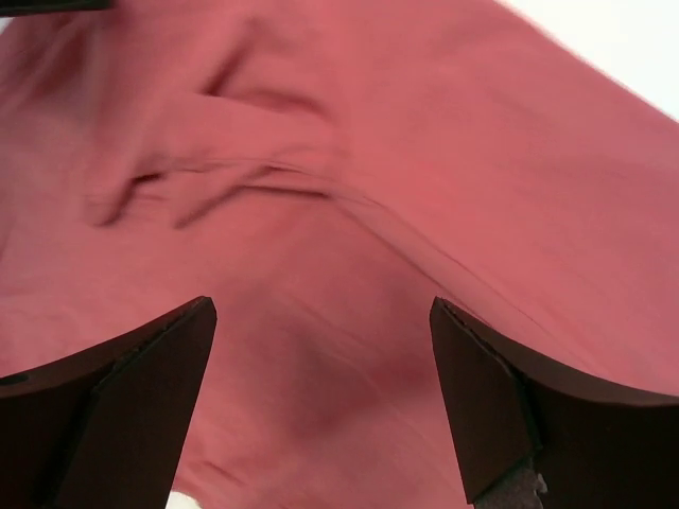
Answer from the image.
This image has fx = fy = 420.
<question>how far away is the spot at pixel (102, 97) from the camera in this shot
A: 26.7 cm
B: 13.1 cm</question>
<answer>A</answer>
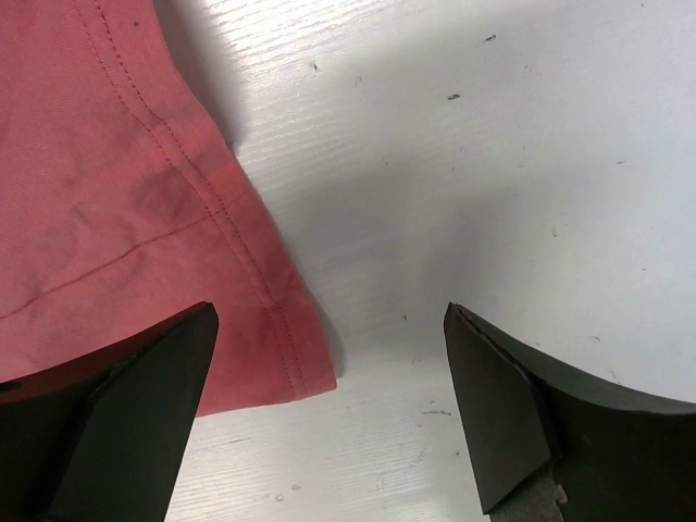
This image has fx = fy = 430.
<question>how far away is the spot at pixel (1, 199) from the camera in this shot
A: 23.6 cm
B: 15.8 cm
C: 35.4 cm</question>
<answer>B</answer>
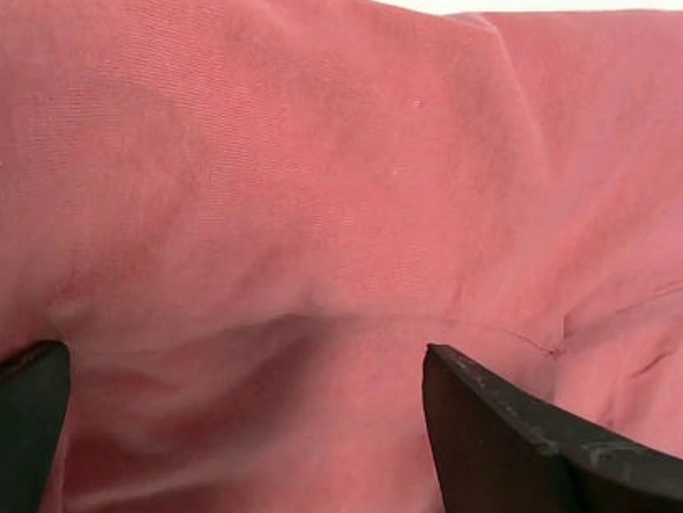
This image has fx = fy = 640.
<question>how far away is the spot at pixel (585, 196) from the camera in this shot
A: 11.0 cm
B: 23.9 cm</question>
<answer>B</answer>
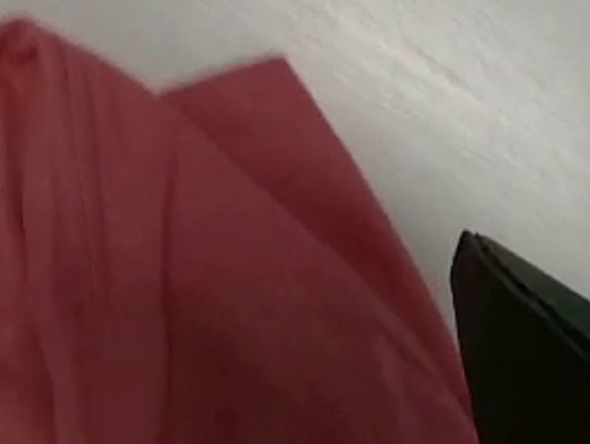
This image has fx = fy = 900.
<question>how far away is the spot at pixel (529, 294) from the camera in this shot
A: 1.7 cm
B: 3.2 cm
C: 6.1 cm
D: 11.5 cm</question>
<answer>D</answer>
